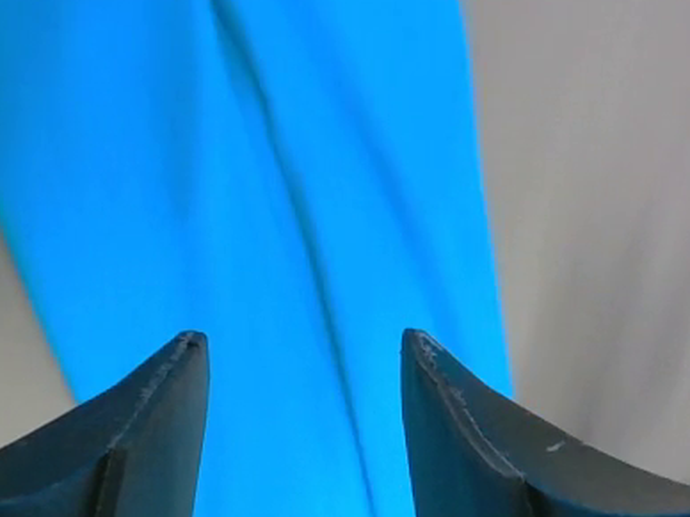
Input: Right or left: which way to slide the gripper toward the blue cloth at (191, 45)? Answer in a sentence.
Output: That's left.
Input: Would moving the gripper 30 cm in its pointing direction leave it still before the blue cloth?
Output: no
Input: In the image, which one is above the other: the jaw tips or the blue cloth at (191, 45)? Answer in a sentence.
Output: In the image, the blue cloth at (191, 45) is above the jaw tips.
